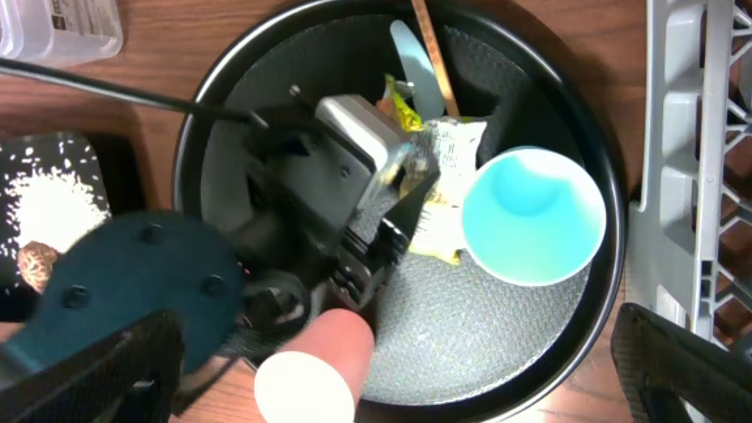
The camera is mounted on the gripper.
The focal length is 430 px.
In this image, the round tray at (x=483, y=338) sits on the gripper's right.
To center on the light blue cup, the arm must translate right.
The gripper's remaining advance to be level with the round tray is 189 mm.
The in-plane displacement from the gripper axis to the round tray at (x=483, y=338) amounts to 69 mm right and 183 mm down.
